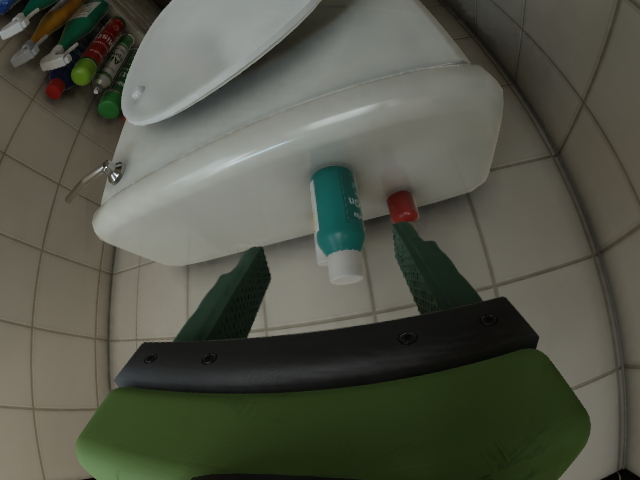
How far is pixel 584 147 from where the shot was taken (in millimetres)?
252

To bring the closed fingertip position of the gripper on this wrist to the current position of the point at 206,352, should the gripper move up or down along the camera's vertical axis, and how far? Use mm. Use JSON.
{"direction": "down", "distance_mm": 23}

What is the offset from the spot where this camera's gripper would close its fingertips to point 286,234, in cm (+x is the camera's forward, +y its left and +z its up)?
(20.3, 5.0, 1.5)

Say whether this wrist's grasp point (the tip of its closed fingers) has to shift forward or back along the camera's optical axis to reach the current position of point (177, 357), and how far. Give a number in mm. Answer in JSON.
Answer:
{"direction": "back", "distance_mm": 113}

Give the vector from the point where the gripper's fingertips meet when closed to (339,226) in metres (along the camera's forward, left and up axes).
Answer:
(0.050, -0.009, 0.018)

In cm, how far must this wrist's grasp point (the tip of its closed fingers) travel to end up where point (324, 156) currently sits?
9.9

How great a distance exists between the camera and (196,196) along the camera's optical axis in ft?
0.907

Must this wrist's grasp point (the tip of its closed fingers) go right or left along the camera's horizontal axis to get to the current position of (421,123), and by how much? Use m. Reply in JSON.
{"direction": "right", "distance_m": 0.075}

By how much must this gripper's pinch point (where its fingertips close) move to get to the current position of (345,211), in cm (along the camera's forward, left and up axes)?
(5.4, -1.5, 3.1)

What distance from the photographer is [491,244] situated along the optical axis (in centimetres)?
32.8

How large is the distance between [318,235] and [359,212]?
0.039 meters

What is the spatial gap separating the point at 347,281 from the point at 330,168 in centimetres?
9.8

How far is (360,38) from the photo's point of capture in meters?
0.247

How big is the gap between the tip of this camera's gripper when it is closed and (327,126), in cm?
10.1

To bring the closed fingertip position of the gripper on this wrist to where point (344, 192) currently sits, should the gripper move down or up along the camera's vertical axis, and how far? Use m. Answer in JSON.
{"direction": "up", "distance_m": 0.047}

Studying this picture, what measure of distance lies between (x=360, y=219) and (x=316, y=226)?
0.122 ft

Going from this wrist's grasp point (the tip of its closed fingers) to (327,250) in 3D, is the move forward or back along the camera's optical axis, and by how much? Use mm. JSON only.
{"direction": "forward", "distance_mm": 56}

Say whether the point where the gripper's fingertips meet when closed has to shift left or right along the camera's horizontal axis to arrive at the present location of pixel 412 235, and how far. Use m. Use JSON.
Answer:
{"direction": "right", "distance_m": 0.043}

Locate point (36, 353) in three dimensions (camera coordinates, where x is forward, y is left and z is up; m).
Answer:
(0.341, 0.516, -0.207)

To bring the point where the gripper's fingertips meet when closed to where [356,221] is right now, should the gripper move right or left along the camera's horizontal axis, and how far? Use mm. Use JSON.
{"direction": "right", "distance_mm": 24}
